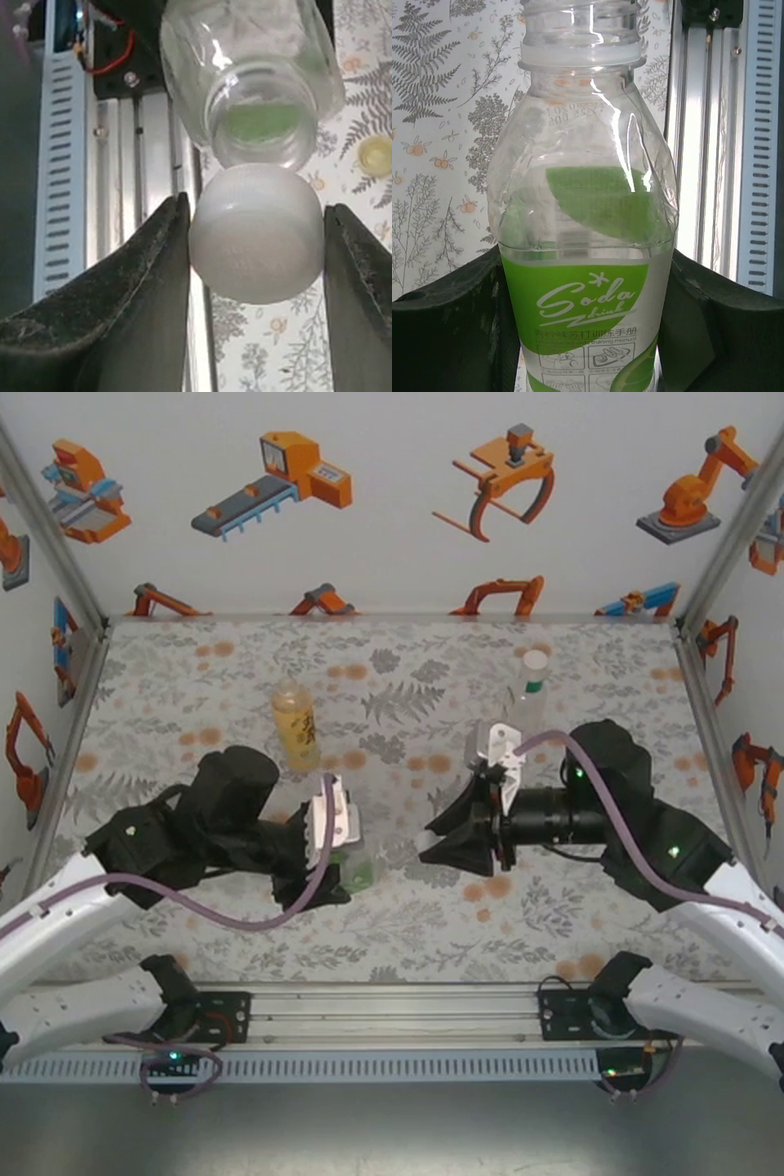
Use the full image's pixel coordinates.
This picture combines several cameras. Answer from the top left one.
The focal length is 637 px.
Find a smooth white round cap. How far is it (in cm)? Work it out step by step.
Position in the image: (258, 244)
Endpoints: (256, 163), (256, 304)
Apparent size = 304 - 163 = 141 px
Physical size ≈ 3.2 cm
Distance from the camera = focal length × physical size / apparent size = 637 × 3.2 / 141 = 14.5 cm
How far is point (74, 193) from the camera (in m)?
0.506
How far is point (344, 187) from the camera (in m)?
0.475
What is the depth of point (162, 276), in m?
0.100
